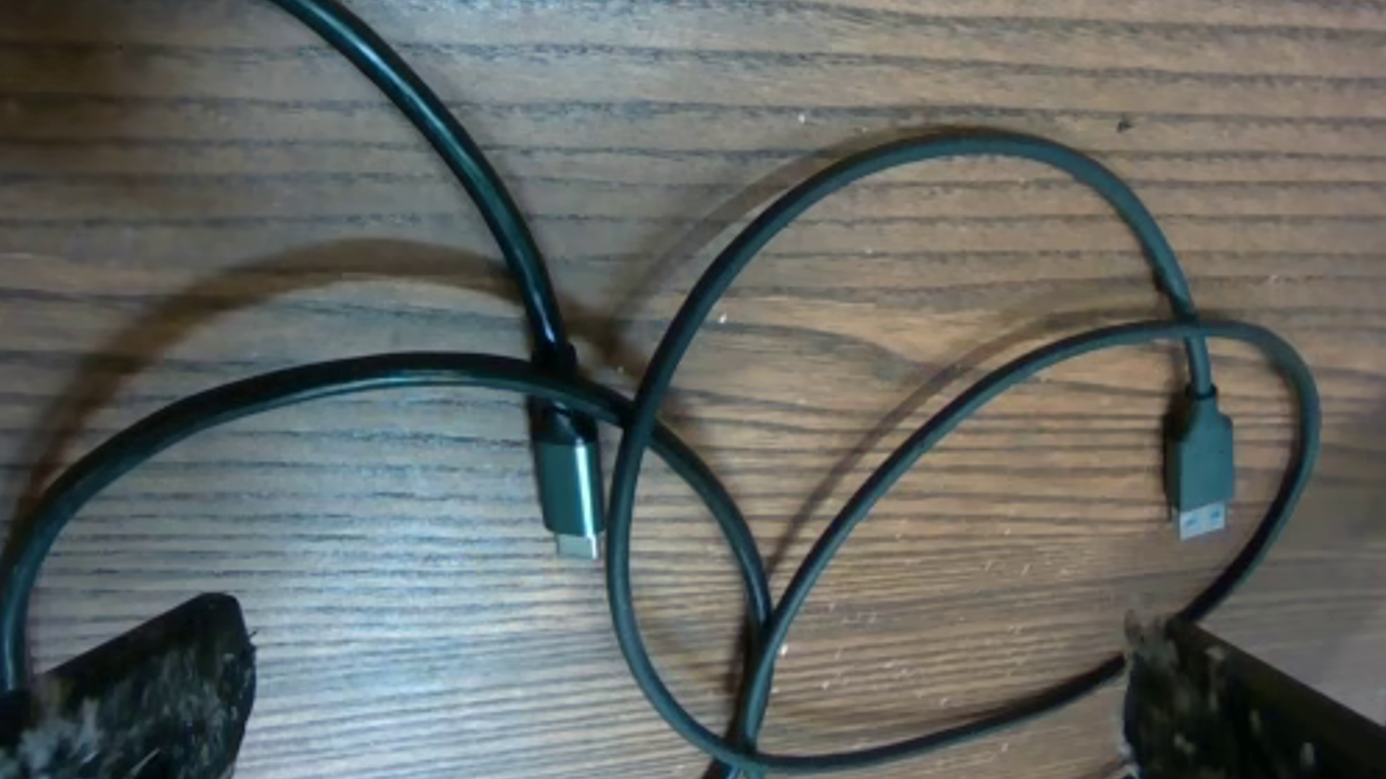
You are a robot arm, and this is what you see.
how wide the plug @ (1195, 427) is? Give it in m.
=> 0.017 meters, roughly.
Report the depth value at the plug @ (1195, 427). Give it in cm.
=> Depth: 20.6 centimeters.
